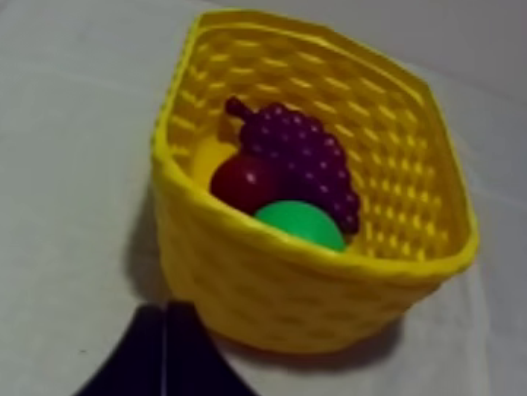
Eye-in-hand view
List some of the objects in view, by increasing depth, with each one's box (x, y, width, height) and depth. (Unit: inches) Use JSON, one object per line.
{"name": "yellow basket", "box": [152, 10, 327, 344], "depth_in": 10.2}
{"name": "green fruit", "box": [255, 200, 91, 51], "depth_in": 12.4}
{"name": "dark red fruit", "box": [210, 153, 70, 62], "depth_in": 14.0}
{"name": "purple grape bunch", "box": [225, 96, 136, 139], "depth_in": 14.9}
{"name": "yellow fruit", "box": [191, 136, 47, 54], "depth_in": 16.1}

